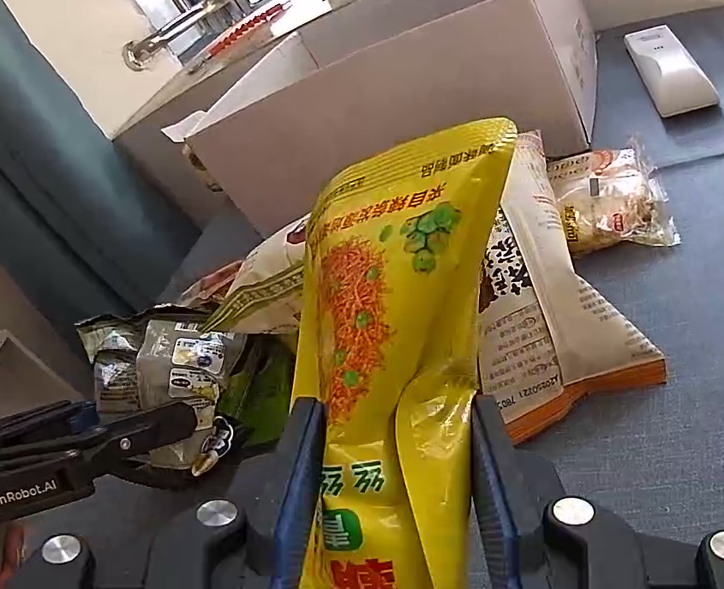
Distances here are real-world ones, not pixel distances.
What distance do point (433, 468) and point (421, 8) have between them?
47.3cm

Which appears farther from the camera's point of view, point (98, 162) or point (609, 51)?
point (98, 162)

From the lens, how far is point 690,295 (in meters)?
0.21

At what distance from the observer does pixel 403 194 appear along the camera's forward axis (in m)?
0.12

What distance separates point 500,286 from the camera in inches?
8.45

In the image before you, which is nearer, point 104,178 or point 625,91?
point 625,91

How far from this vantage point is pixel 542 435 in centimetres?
20.8

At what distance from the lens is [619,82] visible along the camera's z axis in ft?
1.18

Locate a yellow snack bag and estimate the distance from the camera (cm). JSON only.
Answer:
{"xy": [391, 303], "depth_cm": 10.3}

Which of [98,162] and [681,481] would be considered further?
[98,162]

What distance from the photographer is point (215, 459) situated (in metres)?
0.25

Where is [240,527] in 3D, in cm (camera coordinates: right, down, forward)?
(-2.0, 3.8, 7.9)

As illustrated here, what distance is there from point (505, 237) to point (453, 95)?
14.0cm

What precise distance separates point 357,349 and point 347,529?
1.49 inches

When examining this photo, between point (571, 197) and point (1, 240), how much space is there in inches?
36.63

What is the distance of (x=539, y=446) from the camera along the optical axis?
20.5 centimetres

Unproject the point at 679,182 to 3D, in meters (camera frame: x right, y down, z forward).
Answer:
(0.182, -0.064, 0.259)

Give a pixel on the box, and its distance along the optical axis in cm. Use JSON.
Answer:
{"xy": [443, 71], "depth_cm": 30.6}

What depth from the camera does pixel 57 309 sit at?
0.92 metres
